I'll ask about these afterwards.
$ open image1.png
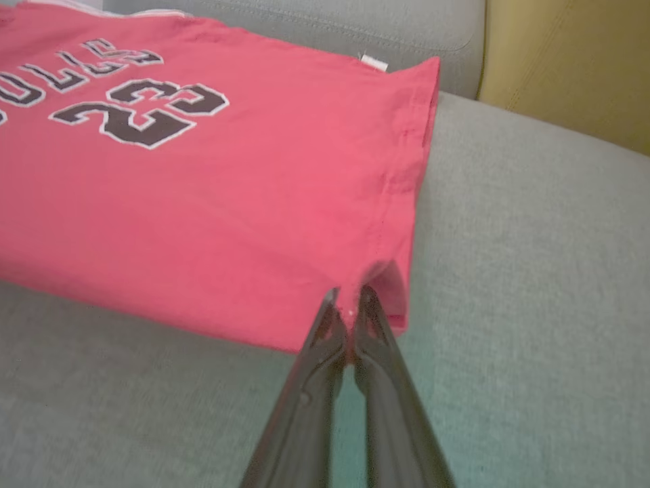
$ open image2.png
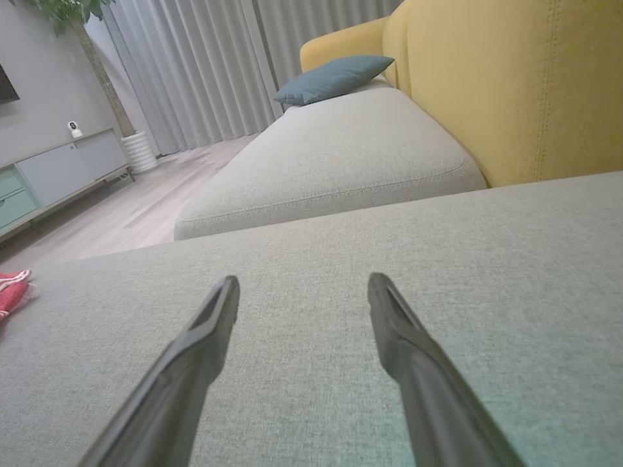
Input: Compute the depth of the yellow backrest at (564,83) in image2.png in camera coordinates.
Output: 36.9 centimeters
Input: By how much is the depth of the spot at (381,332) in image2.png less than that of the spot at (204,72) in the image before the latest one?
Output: 18.4 centimeters
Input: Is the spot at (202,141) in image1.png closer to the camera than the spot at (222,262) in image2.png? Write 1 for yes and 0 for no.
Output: 1
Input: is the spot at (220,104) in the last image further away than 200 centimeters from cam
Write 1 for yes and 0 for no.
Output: 1
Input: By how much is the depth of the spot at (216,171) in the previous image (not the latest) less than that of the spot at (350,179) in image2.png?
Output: 32.5 centimeters
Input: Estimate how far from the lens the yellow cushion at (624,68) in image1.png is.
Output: 31.8 centimeters
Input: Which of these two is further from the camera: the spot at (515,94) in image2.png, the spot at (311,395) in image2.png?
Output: The spot at (515,94) in image2.png
